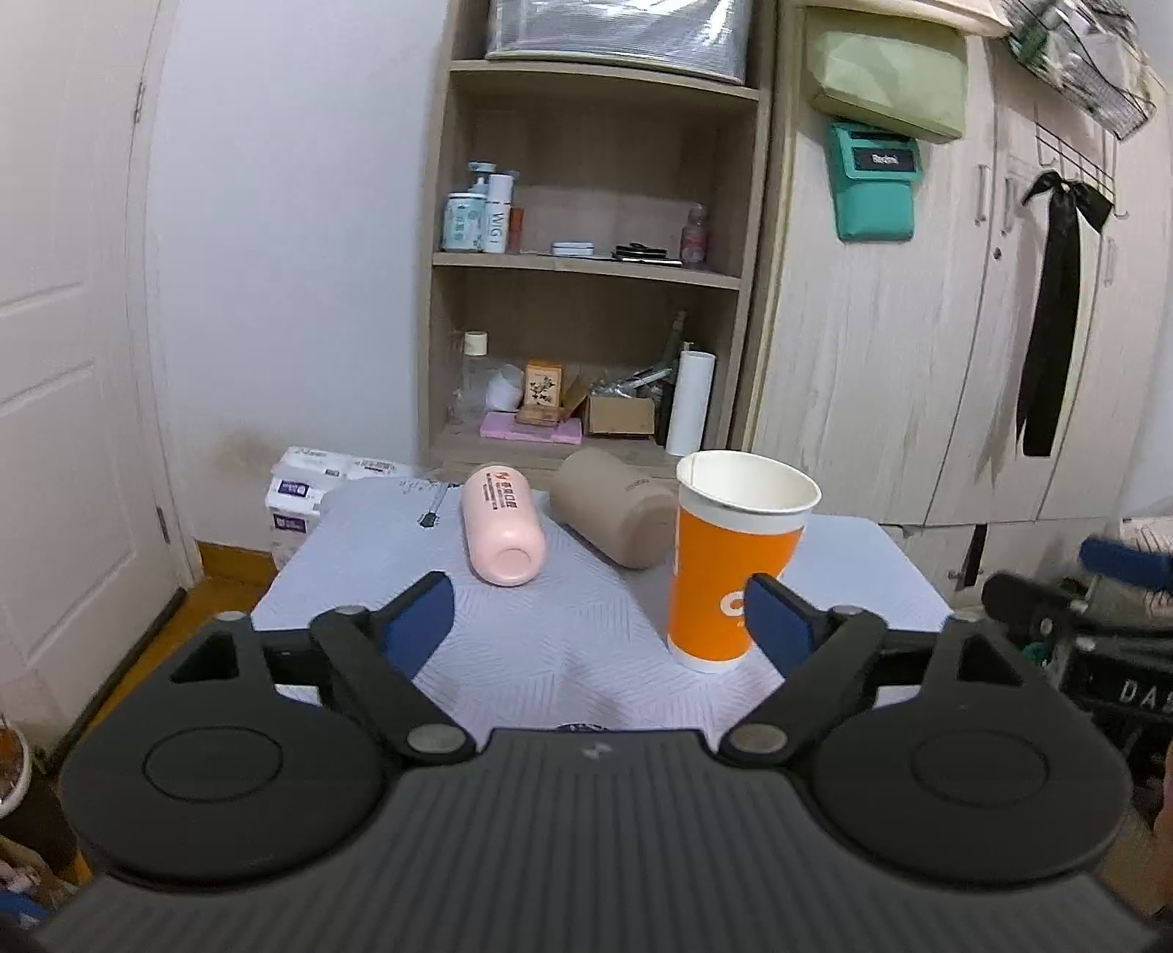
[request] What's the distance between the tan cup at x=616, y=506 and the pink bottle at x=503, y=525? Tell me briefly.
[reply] Best guess: 95mm.
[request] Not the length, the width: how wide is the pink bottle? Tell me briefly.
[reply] Probably around 61mm.
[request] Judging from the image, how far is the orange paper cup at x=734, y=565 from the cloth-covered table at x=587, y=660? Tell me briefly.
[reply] Somewhere around 122mm.
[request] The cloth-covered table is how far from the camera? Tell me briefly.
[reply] It's roughly 354mm from the lens.
